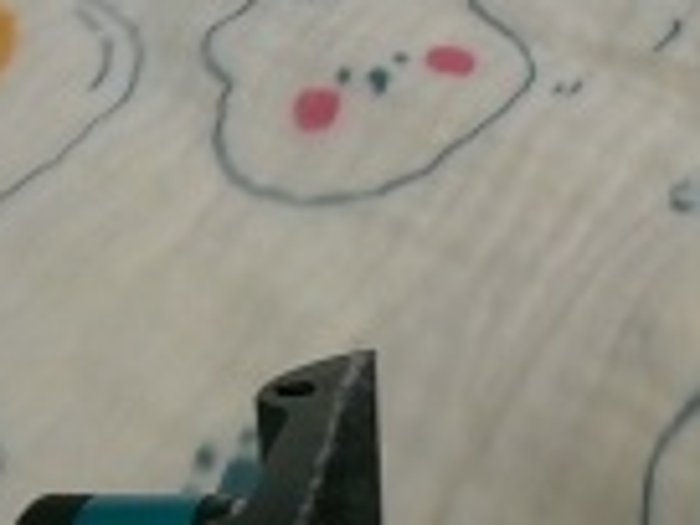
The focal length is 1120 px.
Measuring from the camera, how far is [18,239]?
0.176m

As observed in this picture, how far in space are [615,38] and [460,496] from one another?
0.087 meters

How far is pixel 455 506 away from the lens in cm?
13.5

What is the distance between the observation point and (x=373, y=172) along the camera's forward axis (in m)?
0.173

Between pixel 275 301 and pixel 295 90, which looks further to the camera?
pixel 295 90

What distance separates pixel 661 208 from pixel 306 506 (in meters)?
0.098

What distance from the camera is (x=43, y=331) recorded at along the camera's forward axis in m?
0.163

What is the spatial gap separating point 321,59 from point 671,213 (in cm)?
6.5

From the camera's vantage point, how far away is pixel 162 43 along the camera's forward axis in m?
0.200

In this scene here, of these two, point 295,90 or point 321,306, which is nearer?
point 321,306

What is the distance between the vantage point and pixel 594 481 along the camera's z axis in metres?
0.134

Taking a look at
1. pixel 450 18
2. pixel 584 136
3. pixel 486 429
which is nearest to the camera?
pixel 486 429

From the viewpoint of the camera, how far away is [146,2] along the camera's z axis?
0.208 m

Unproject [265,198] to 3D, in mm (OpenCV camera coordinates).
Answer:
(-12, -9, 173)

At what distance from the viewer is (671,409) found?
0.454 ft

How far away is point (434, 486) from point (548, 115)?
0.066 metres

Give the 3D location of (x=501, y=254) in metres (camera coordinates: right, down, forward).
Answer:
(0.022, -0.001, 0.159)

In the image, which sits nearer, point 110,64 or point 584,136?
point 584,136

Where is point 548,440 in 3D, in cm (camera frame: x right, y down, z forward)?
(2.5, 2.2, 13.8)

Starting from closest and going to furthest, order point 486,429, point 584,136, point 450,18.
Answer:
point 486,429, point 584,136, point 450,18

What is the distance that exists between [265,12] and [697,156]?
79 mm

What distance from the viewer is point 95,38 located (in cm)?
20.3

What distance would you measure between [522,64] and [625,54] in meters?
0.017
